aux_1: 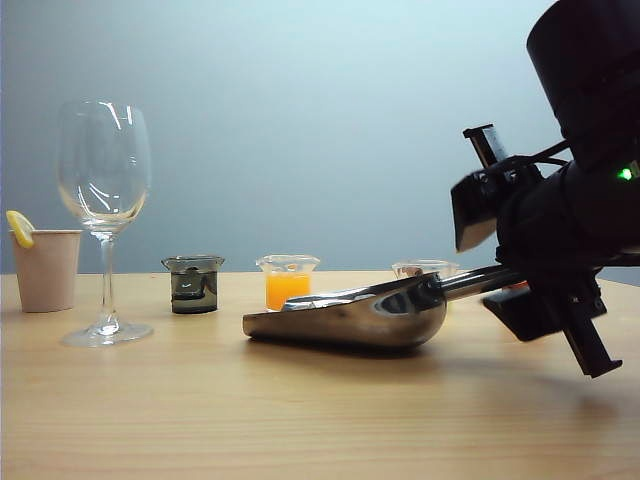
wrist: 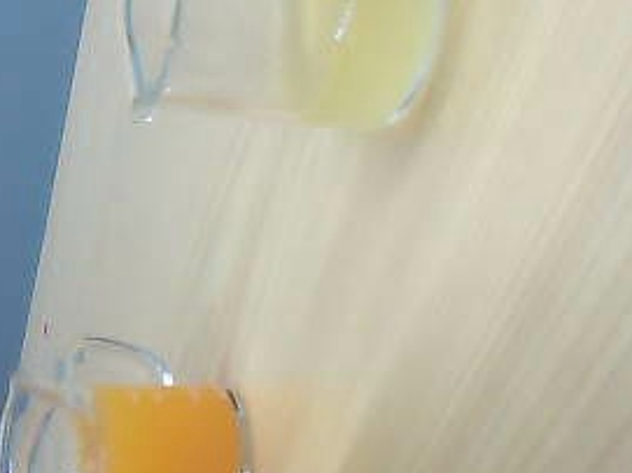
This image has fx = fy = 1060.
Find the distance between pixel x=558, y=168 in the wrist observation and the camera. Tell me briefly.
7 inches, roughly.
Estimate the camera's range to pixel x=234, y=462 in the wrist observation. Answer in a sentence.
I'd say 12 inches.
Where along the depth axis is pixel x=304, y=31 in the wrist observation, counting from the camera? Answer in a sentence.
That's 9 inches.
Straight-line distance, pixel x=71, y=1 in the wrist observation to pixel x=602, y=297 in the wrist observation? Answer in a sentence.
My estimate is 69 inches.
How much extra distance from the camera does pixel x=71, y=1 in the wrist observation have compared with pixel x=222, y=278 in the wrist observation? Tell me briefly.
57 inches behind.
